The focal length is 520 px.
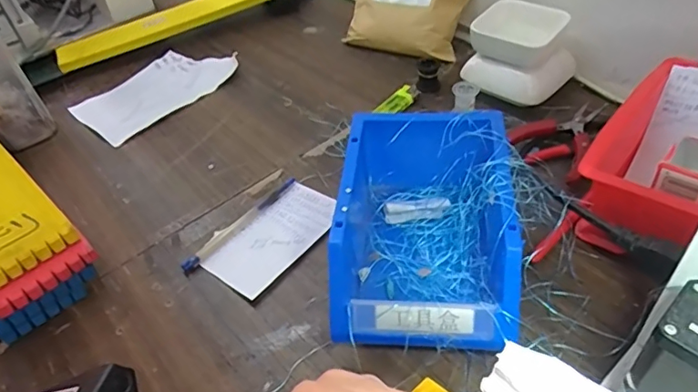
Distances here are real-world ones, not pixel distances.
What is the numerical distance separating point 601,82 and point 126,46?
0.628m

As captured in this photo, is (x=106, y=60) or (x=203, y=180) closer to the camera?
(x=203, y=180)

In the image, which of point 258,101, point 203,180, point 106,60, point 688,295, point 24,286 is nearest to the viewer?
point 688,295

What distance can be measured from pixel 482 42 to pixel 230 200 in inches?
11.77

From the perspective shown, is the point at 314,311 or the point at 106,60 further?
the point at 106,60

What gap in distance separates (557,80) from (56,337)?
515 mm

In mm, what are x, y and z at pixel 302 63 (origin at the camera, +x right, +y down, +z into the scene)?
(-62, -175, 686)

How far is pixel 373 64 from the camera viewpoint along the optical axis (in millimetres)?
679

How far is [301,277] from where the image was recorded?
423 mm

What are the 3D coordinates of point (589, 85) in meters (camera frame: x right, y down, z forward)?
(0.256, -0.118, 0.552)

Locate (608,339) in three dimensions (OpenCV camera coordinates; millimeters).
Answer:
(178, 99, 356)

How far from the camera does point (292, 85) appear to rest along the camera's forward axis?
64.4cm

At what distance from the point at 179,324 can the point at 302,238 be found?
0.391 feet

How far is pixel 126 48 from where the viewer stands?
2.458ft

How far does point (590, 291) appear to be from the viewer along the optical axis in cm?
38.3

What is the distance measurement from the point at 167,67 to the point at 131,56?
8.3cm

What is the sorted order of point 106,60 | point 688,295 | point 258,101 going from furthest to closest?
point 106,60 → point 258,101 → point 688,295

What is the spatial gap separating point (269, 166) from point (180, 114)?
0.571ft

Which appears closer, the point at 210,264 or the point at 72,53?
the point at 210,264

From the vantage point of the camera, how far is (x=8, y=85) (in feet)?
1.872

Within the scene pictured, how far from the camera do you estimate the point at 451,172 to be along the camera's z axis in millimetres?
443

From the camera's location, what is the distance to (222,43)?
2.538 ft

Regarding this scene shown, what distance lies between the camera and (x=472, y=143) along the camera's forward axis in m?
0.423
